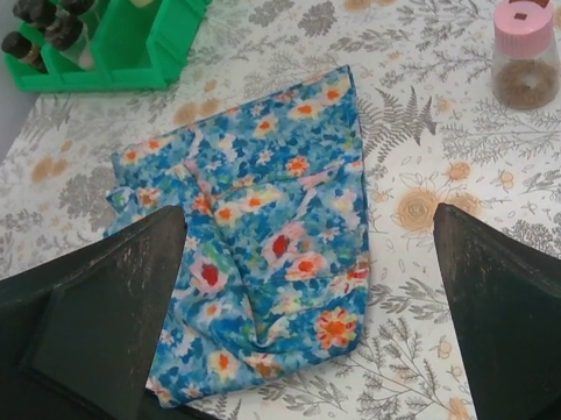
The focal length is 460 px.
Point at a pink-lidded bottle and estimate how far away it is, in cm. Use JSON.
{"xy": [527, 68], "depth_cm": 40.6}
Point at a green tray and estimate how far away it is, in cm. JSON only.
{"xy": [137, 54], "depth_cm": 74.7}
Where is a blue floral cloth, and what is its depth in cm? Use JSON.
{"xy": [263, 176], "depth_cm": 53.2}
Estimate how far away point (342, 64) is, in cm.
57.7
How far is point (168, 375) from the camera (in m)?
0.45
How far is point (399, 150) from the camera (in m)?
0.49
